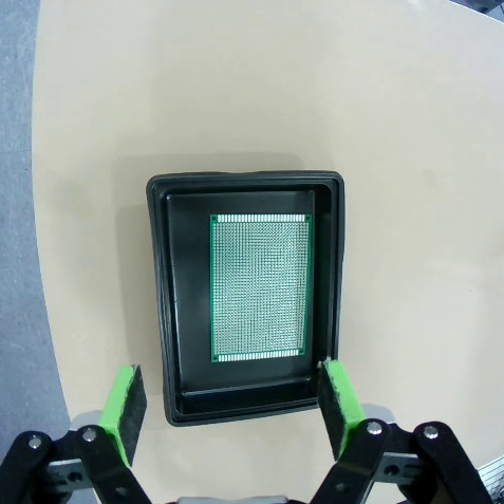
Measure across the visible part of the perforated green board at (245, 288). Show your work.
Real size: about 7.9 cm
Edge pixels: (211, 288), (309, 288)
Apparent size = 309 - 211 = 98 px
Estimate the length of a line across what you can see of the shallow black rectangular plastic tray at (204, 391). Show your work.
Real size: about 13.3 cm
Edge pixels: (159, 301), (340, 286)
Apparent size = sqrt((340 - 159)^2 + (301 - 286)^2) = 182 px
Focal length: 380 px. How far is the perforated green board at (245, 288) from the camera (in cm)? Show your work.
Distance = focal length * real size / apparent size = 380 * 7.9 / 98 = 30.6 cm
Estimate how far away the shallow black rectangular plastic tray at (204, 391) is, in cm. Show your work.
Distance = focal length * real size / apparent size = 380 * 13.3 / 182 = 27.8 cm
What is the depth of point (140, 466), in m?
0.320
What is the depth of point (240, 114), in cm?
27.1
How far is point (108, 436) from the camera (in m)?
0.101
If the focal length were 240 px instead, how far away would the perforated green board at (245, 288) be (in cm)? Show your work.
Distance = focal length * real size / apparent size = 240 * 7.9 / 98 = 19.3 cm
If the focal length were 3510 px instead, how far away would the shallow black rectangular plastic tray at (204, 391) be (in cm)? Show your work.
Distance = focal length * real size / apparent size = 3510 * 13.3 / 182 = 256.5 cm
